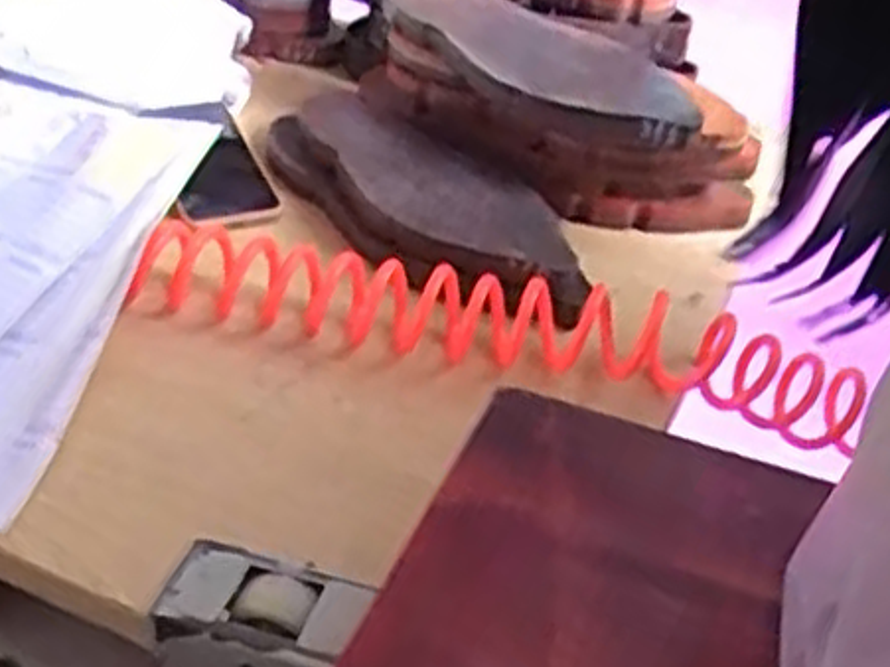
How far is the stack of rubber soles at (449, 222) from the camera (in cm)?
88.1
